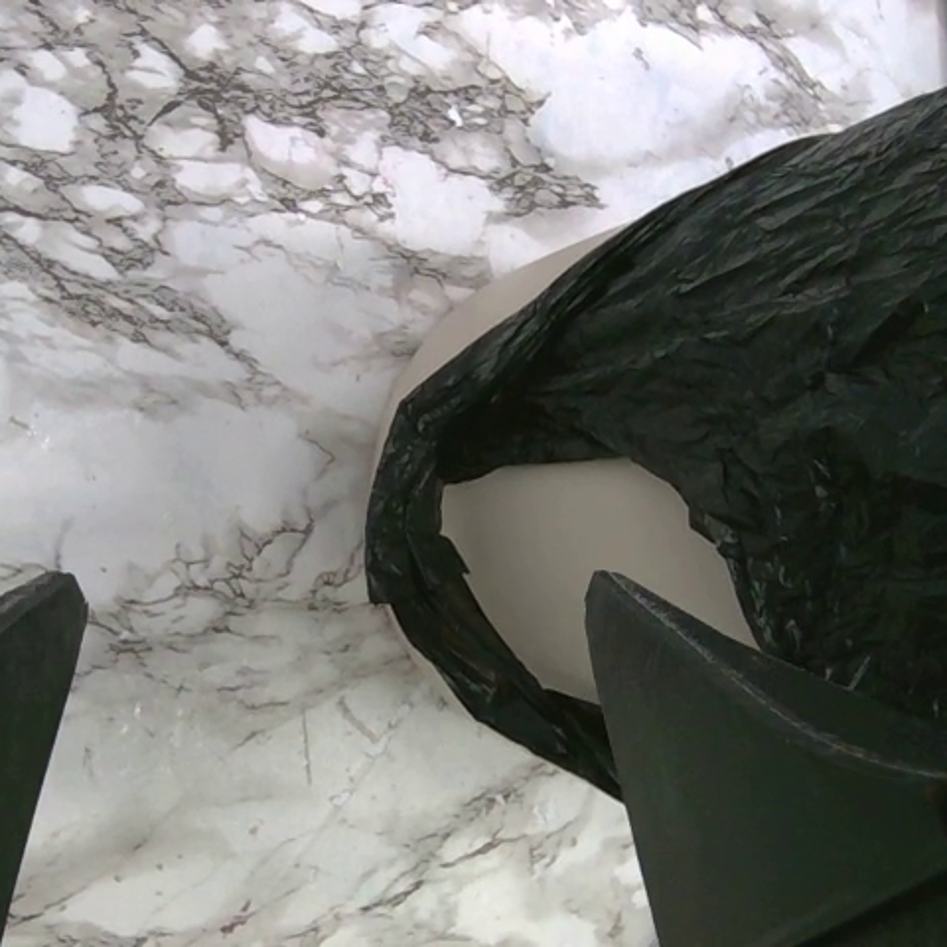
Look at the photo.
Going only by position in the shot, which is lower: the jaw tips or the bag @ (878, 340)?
The jaw tips.
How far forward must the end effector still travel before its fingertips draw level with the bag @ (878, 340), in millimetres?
32 millimetres.
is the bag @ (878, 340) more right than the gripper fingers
Yes.
